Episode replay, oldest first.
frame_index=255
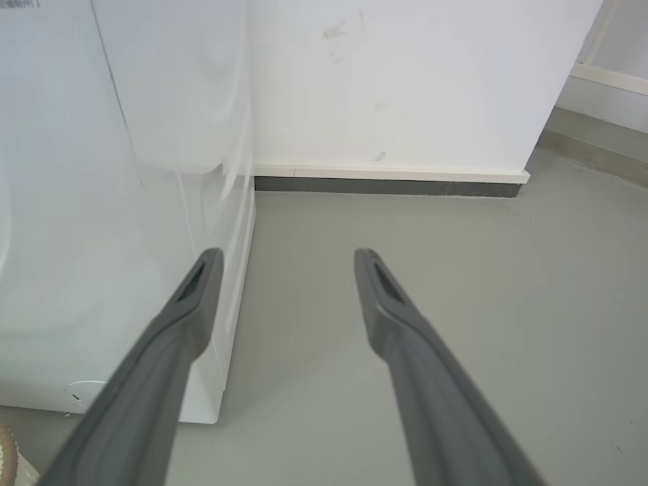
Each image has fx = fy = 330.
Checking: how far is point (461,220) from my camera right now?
~84.7 centimetres
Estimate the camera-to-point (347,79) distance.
~72.2 centimetres
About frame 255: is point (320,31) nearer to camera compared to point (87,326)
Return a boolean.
false
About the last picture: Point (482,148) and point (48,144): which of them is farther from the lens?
point (482,148)
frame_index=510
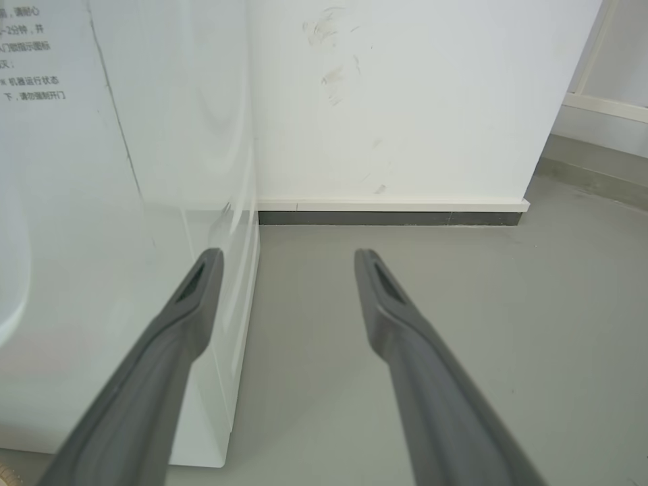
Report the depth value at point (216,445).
~37.6 centimetres
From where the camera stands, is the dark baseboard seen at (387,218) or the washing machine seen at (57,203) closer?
the washing machine
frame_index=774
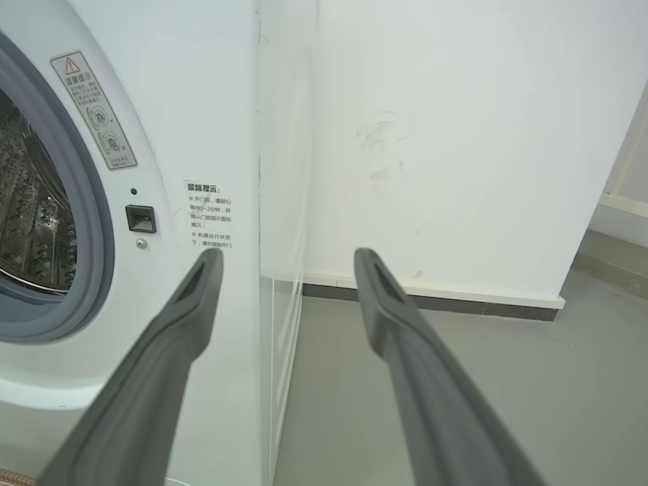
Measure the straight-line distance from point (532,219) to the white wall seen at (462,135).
~27.7 centimetres
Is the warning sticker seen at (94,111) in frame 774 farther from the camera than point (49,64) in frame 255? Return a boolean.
true
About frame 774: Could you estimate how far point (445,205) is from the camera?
~85.0 centimetres
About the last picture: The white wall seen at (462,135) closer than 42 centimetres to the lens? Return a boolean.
false
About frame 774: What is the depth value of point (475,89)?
~74.0 centimetres
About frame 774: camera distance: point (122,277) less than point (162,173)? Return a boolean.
false
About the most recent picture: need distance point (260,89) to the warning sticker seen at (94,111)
~12.4 centimetres
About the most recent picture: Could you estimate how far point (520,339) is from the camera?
~90.1 centimetres
